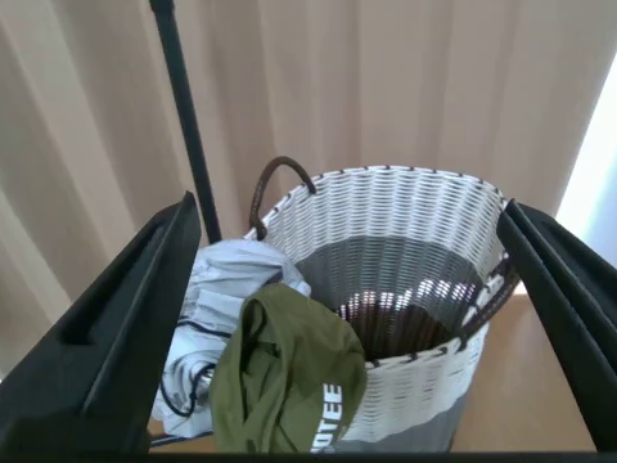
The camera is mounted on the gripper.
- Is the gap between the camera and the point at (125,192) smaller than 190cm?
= Yes
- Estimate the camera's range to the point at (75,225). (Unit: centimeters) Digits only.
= 80.1
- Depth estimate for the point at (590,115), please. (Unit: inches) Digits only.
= 36.2
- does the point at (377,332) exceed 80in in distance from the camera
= No
